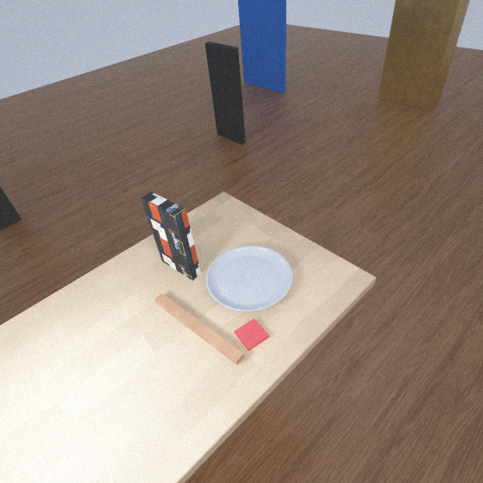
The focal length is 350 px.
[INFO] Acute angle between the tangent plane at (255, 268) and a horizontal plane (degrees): 0 deg
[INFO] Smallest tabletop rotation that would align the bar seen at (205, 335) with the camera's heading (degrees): 45 deg
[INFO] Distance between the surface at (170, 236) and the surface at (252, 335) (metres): 0.30 meters
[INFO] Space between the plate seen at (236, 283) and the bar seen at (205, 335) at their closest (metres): 0.06 meters
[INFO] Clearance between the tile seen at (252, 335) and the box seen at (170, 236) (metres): 0.20 meters
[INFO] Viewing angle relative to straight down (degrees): 47 deg
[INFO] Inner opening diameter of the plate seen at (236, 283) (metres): 0.21 meters
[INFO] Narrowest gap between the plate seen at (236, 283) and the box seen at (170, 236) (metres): 0.02 meters
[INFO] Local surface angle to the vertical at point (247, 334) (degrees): 90 deg
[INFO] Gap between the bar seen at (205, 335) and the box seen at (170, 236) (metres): 0.08 meters
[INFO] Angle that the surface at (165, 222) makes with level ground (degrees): 90 deg
